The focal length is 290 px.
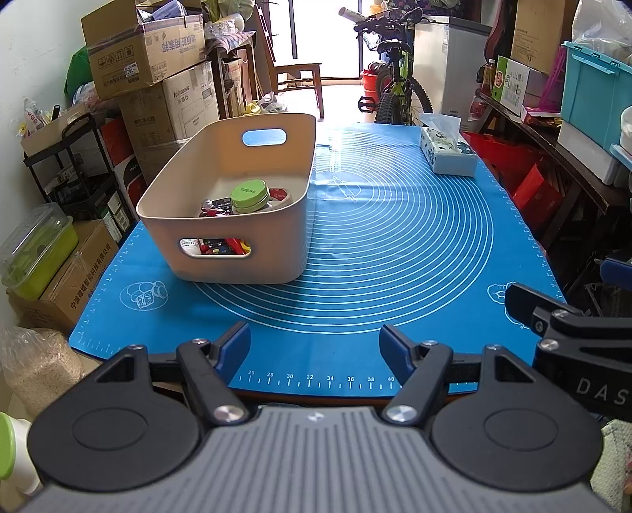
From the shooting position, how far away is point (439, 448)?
4.6cm

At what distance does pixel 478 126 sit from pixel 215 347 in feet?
4.968

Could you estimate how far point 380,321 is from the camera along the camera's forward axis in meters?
0.317

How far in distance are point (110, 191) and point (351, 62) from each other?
2866 mm

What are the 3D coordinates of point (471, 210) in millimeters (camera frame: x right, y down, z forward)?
(263, -82, 453)

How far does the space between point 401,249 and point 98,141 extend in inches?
46.07

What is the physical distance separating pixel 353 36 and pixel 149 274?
330.3cm

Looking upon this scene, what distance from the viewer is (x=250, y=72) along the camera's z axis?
1.782m

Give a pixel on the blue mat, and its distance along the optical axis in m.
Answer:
(395, 257), 0.383 m

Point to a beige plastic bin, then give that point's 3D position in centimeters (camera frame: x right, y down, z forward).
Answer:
(292,221), at (-2.4, -3.6, 28.4)

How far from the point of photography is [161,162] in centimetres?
105.2

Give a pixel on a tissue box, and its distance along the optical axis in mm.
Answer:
(446, 154), 504 mm

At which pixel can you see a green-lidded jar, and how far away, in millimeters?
(250,194), 357 millimeters

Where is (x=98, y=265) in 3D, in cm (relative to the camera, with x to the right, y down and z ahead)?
(-80.3, 2.6, 86.0)

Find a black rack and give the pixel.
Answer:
(71, 166)

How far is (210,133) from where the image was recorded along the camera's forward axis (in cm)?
47.1

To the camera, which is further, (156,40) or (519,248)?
(156,40)

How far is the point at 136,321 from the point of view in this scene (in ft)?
1.056

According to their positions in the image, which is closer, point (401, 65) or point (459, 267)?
point (459, 267)

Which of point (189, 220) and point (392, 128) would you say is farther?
point (392, 128)

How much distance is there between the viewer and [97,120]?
830 millimetres

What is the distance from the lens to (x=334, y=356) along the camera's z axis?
289 mm
